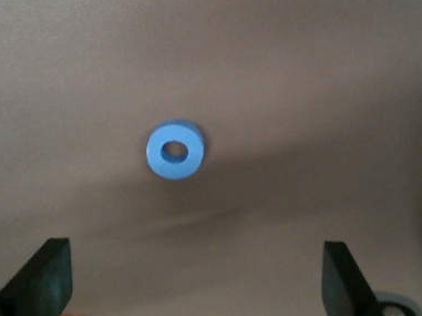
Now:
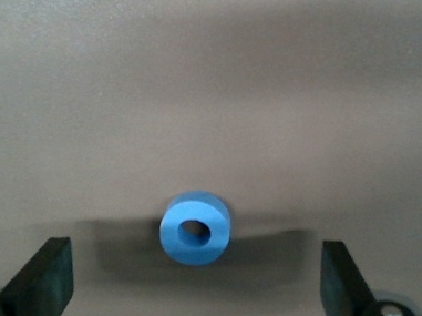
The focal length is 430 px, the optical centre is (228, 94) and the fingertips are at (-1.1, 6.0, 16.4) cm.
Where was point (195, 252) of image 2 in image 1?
[174, 167]
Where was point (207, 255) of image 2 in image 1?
[185, 170]
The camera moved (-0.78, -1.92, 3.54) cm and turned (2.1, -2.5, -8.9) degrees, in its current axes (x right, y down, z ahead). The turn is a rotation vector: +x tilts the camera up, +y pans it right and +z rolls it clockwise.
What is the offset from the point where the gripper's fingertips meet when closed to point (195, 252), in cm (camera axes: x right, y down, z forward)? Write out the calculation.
Match in image 1: (174, 167)
Lens distortion: small
Corrected for the turn = (174, 167) rotated by (-2.1, 2.5, 8.9) degrees = (181, 175)
Shift in y = 175 - 252 = -77 px
Pixels from centre = 175 - 94 = 81 px
Depth = (focal length × move down - pixels from centre × move ahead) / shift = (430 × (-1.92) - 81 × 3.54) / (-77) = (-825.6 - 286.74) / (-77) = -1112.34 / (-77) = 14.4 cm
Right of the camera = (x - centre x) × depth / focal length = (195 - 228) × 14.4 / 430 = -1.1 cm
Down from the camera = (y - centre y) × depth / focal length = (252 - 94) × 14.4 / 430 = 5.3 cm
From the fingertips = (right, down, depth) - fingertips = (-1.1, 5.3, 14.4) - (-1.1, 6.0, 16.4) = (0.0, -0.7, -2.0) cm
Is that point where the fingertips would close? yes
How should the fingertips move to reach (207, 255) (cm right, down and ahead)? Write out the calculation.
Match in image 1: (185, 170)
Lens distortion: small
Corrected for the turn = (185, 170) rotated by (-2.1, 2.5, 8.9) degrees = (191, 180)
Shift in y = 180 - 255 = -75 px
Pixels from centre = 180 - 94 = 86 px
Depth = (focal length × move down - pixels from centre × move ahead) / shift = (430 × (-1.92) - 86 × 3.54) / (-75) = (-825.6 - 304.44) / (-75) = -1130.04 / (-75) = 15.1 cm
Right of the camera = (x - centre x) × depth / focal length = (207 - 228) × 15.1 / 430 = -0.7 cm
Down from the camera = (y - centre y) × depth / focal length = (255 - 94) × 15.1 / 430 = 5.7 cm
From the fingertips = (right, down, depth) - fingertips = (-0.7, 5.7, 15.1) - (-1.1, 6.0, 16.4) = (0.4, -0.3, -1.3) cm
Is that point where the fingertips would close? yes
